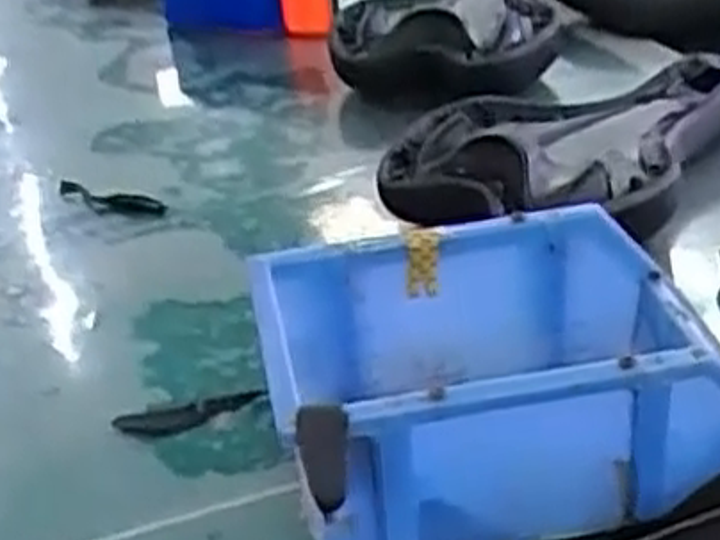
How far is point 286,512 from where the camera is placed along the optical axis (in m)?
0.452

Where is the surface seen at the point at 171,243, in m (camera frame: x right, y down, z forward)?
(-0.101, -0.014, 0.675)

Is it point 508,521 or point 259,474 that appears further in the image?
point 259,474

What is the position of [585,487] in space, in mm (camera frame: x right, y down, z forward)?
(78, 75, 417)

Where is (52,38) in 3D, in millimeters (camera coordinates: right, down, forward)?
(-261, -197, 1088)

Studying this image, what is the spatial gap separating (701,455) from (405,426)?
0.107 m

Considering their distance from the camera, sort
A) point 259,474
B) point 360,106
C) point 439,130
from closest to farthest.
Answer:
point 259,474 < point 439,130 < point 360,106

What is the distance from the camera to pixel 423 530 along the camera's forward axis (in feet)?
1.360

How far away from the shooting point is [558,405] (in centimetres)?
39.1

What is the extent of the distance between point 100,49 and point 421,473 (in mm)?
706

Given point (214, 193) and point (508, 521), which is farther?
point (214, 193)

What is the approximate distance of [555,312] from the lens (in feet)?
1.613

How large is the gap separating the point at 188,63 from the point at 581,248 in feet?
1.688

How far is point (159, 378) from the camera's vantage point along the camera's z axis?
0.553m

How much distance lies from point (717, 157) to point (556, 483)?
1.080 feet

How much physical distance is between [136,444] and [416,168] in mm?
208

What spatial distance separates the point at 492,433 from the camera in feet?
1.298

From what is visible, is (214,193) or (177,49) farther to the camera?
(177,49)

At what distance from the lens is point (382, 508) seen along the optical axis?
0.410m

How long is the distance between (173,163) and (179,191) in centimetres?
6.3

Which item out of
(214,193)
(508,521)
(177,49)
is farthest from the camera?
(177,49)

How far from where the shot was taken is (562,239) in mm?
479

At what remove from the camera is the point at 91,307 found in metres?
0.620
